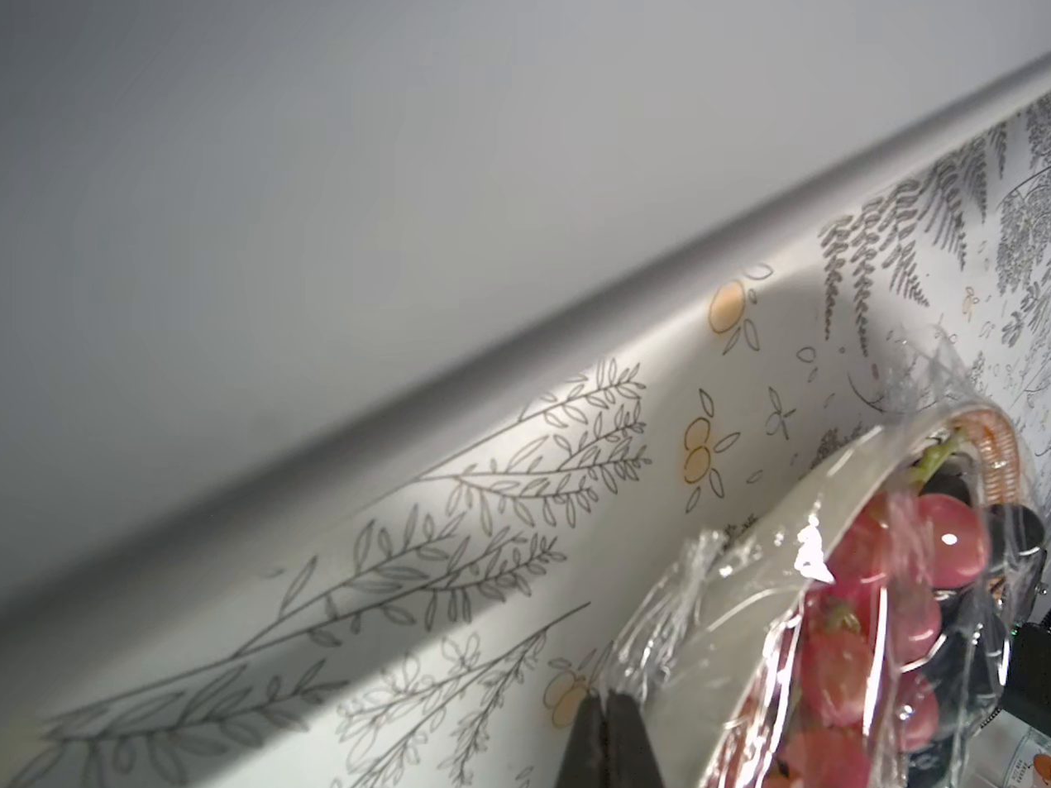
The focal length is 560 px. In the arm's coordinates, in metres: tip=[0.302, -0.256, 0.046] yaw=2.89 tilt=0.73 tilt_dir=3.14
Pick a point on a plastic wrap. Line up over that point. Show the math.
Plastic wrap: pixel (809, 659)
Spot straight below the gripper: (515, 631)
Gap right in the picture ≈ 0.060 m
Gap up in the picture ≈ -0.019 m
Picture right, in the arm's axes = (cos(yaw), sin(yaw)) = (cos(2.89), sin(2.89)) = (-0.969, 0.249)
Picture up, in the arm's axes = (-sin(yaw), cos(yaw)) = (-0.249, -0.969)
Move = gap right × picture right + gap up × picture up = 0.060 × (-0.969, 0.249) + (-0.019) × (-0.249, -0.969) = (-0.053, 0.033) m
Target = tip + move = (0.302, -0.256) + (-0.053, 0.033) = (0.249, -0.223) m
Length of the move = √((-0.053)² + 0.033²) = 0.062 m
Lined up already (within 0.02 m)? 0.062 ≥ 0.02, so no
